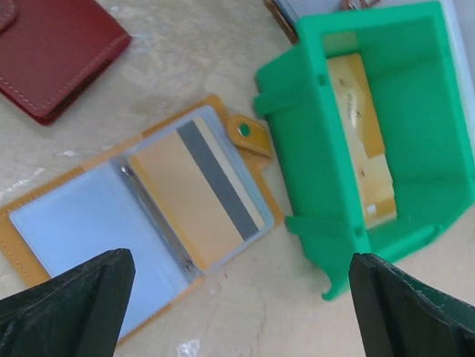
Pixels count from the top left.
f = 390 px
**Question:** How far across, left or right, is the open tan bifold at (65, 225) from the jaws, in cm? No need to be exact. Reply in plain English.
**Answer:** For the fingers to line up with the open tan bifold at (65, 225), the hand should shift 10 cm left.

**Question:** Compute the lateral displacement of the card holder at (6, 37) from the center of the fingertips. Measure in cm. No need to be exact. Reply in plain English.
**Answer:** Measured left/right from the fingertips, the card holder at (6, 37) sits 12 cm left.

